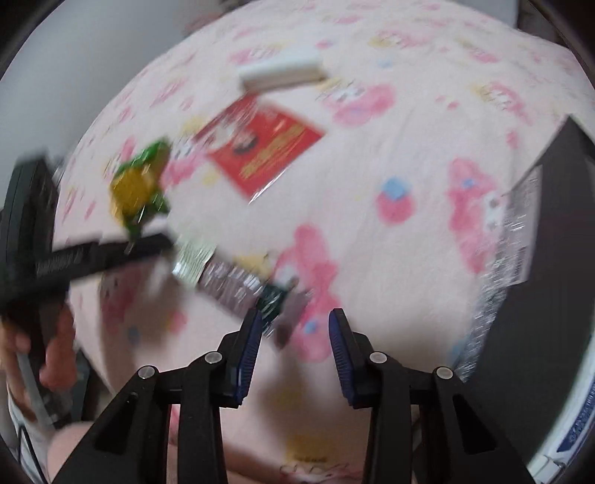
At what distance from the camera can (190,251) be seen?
0.219m

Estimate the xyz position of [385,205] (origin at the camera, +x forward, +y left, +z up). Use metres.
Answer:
(0.182, -0.078, 0.041)

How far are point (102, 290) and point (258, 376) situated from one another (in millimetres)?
269

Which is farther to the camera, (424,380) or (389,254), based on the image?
(389,254)

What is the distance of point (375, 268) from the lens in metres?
0.172

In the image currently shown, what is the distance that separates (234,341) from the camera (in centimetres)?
8.6

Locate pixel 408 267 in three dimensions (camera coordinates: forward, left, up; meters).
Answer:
(0.165, -0.090, -0.010)

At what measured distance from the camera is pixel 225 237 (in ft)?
0.706

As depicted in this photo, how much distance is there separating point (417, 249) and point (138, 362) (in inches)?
12.36

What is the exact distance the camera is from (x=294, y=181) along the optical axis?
0.212 metres

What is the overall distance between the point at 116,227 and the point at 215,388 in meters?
0.328

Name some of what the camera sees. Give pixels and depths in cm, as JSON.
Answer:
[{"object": "tube", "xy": [237, 279], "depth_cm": 19.4}]

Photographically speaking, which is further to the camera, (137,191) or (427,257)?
(137,191)

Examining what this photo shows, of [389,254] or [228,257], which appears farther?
[228,257]

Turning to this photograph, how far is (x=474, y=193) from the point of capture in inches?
6.36

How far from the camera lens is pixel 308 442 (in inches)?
5.78

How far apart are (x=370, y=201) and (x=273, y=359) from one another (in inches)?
6.14

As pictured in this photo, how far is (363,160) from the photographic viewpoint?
0.652 feet
